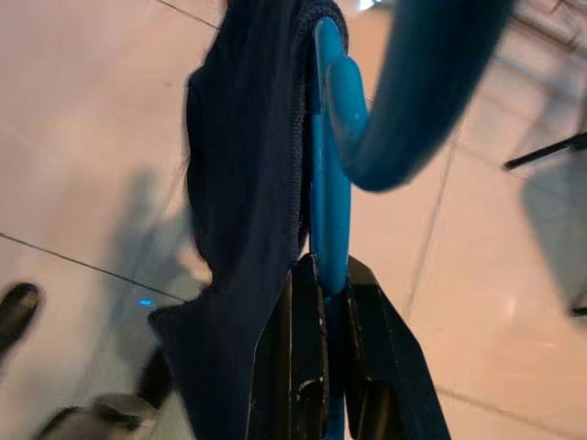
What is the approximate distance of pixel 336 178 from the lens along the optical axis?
2.97 inches

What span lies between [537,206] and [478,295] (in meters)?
0.268

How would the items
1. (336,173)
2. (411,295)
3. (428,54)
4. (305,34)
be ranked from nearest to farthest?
(428,54) < (336,173) < (305,34) < (411,295)

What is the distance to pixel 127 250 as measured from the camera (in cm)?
68.0

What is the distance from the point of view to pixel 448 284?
81.9 centimetres

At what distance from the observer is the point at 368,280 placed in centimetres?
8.4

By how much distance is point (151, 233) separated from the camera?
0.693m

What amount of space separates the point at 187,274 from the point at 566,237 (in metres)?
0.891

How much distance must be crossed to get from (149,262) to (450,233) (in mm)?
641

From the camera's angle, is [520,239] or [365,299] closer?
[365,299]

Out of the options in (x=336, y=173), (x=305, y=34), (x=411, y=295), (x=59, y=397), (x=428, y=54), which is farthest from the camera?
(x=411, y=295)

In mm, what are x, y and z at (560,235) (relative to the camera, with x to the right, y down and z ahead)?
(647, 58, 895)

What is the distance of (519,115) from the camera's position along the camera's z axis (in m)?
0.894

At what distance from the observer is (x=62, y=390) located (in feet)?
2.055

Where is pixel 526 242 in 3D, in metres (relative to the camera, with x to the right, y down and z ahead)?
(0.550, 0.074, 0.872)

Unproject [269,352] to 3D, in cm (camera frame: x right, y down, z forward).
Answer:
(-0.5, 2.7, 7.0)

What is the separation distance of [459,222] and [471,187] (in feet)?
0.287

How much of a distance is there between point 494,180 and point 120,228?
819mm

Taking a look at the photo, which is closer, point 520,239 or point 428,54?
point 428,54

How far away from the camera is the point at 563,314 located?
2.880 ft

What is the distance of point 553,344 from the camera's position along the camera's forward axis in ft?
2.831

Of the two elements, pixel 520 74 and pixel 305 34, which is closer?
pixel 305 34

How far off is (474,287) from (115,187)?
31.07 inches
